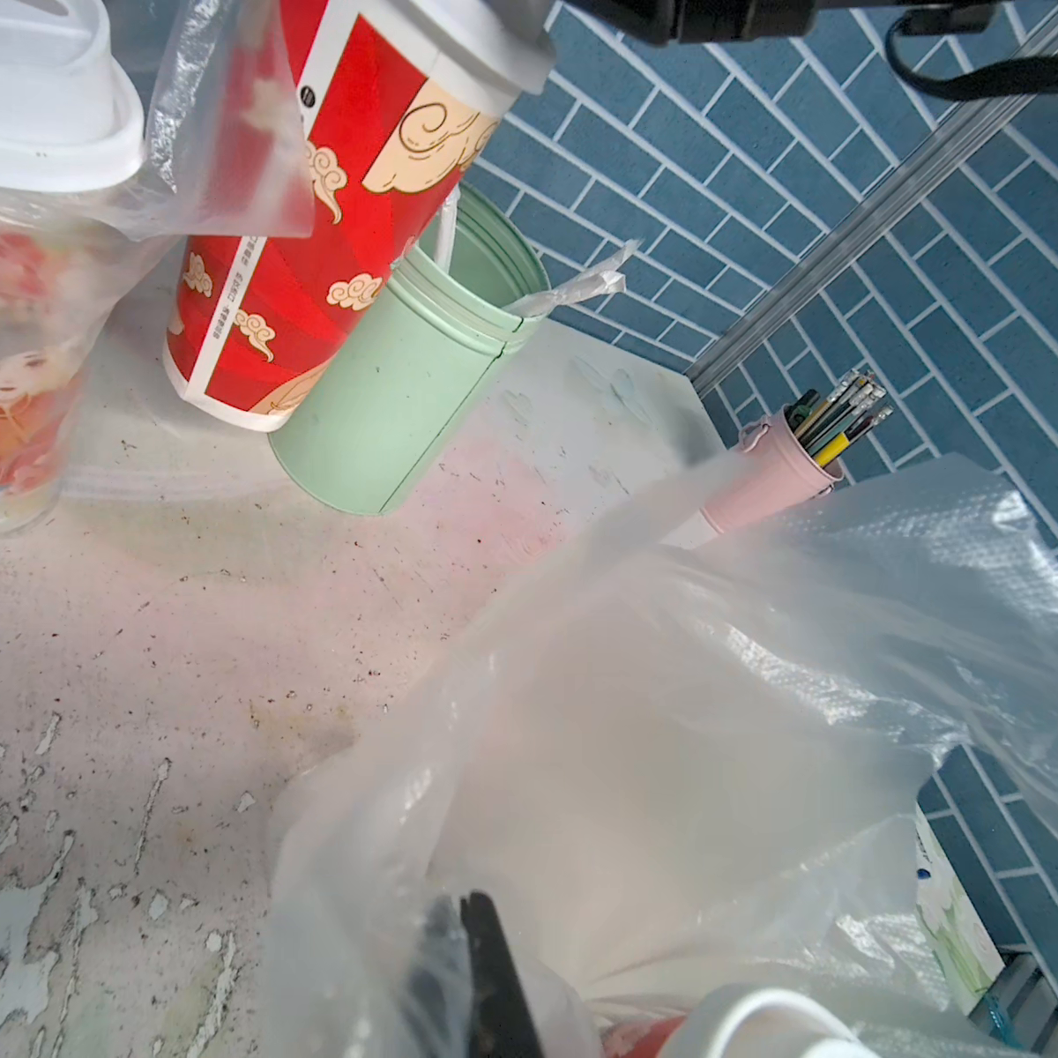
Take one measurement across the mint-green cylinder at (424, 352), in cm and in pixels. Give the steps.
Real size ≈ 19.0 cm
Endpoints: (314, 497), (518, 230)
Size in pixels = sqrt((518 - 314)^2 + (497 - 230)^2) = 336 px
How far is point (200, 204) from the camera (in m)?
0.179
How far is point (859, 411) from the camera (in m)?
0.558
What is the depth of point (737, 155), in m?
0.625
